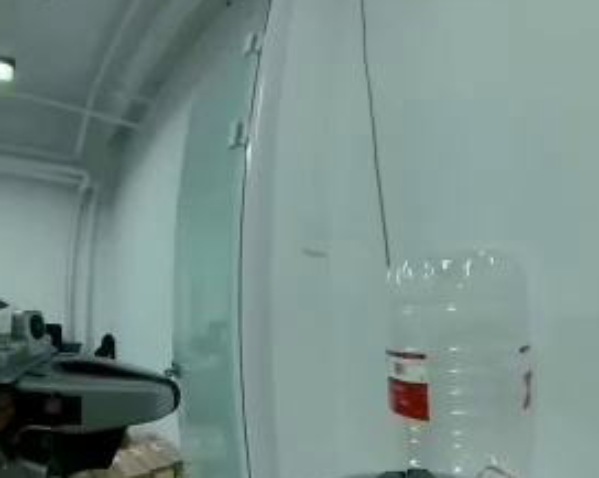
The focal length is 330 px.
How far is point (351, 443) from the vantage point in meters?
0.851

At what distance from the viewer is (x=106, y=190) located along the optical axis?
3988 mm

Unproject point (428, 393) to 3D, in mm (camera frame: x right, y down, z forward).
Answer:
(172, 213, 403)

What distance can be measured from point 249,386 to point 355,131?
801 millimetres

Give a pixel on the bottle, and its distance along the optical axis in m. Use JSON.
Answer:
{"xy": [456, 364], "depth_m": 0.393}

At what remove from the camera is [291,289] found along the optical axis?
0.932 m

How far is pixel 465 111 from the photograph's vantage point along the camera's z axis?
0.772 m

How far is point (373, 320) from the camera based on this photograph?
0.867 metres

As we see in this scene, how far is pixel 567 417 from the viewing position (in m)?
0.452

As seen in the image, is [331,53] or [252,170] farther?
[331,53]

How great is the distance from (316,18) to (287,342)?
1.100m

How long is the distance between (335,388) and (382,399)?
17.3 centimetres

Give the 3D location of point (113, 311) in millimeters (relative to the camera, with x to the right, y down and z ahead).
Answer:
(-1842, 631, 3220)

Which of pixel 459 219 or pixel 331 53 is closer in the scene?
pixel 459 219

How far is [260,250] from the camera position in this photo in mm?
905

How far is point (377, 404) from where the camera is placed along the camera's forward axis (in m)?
0.809

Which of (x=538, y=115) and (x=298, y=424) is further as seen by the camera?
(x=298, y=424)
